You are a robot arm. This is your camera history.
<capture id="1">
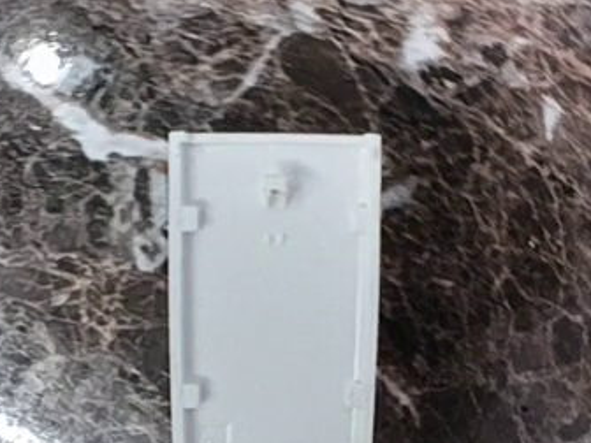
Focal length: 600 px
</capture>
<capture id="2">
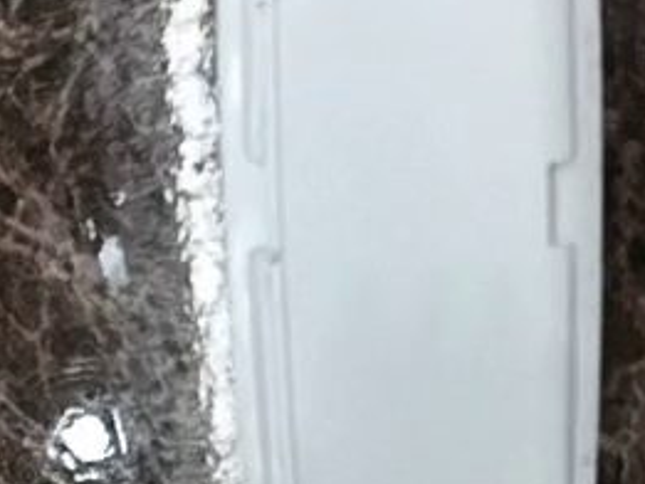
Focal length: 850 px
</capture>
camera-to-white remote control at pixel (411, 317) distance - 6.4 cm
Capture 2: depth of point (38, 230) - 9.2 cm
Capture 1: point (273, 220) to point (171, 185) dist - 1.5 cm
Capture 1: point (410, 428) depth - 12.0 cm
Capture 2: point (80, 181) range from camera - 9.0 cm
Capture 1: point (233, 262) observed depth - 8.1 cm
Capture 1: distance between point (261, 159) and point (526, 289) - 6.9 cm
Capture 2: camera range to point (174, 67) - 8.7 cm
